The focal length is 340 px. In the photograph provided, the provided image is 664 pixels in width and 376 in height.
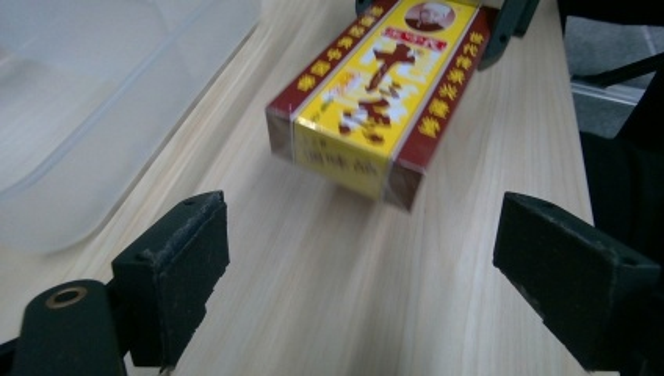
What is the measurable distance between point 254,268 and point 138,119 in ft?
0.279

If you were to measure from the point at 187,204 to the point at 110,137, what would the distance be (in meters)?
0.081

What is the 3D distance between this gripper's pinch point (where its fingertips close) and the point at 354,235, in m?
0.050

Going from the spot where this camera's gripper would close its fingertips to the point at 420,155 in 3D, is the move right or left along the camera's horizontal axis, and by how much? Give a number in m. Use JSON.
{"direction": "right", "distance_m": 0.019}

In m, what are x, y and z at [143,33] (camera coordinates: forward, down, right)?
(0.240, -0.110, -0.134)

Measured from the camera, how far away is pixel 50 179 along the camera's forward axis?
0.117m

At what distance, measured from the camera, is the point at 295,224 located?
0.536 feet

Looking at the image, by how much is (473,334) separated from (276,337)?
8.0cm

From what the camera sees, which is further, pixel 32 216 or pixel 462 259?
pixel 462 259

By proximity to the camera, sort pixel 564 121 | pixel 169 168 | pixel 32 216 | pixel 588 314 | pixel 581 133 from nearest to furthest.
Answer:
pixel 588 314, pixel 32 216, pixel 169 168, pixel 564 121, pixel 581 133

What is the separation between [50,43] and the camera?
227 mm

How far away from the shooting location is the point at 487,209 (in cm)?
17.3

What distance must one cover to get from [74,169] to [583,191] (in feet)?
0.781

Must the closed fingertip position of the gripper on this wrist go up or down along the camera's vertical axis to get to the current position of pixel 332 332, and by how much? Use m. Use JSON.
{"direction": "down", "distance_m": 0.051}

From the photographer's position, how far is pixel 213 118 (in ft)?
0.654

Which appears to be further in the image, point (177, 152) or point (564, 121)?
point (564, 121)

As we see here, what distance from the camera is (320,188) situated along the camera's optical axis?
0.175m

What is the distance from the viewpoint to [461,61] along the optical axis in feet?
0.467

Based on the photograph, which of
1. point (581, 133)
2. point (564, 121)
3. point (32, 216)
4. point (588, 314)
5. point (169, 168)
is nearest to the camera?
point (588, 314)

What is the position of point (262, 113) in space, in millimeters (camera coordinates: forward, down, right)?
(203, -45, -42)

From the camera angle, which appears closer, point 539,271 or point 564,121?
point 539,271

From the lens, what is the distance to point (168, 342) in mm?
64

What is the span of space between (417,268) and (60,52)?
0.261m

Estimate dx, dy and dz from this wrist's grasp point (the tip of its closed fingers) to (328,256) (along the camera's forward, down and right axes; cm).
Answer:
(4.2, 2.3, -1.1)

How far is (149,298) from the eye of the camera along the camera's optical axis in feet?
0.202

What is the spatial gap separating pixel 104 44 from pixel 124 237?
0.155 metres

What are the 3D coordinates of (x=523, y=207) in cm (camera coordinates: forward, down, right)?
(8.3, 0.5, 4.7)
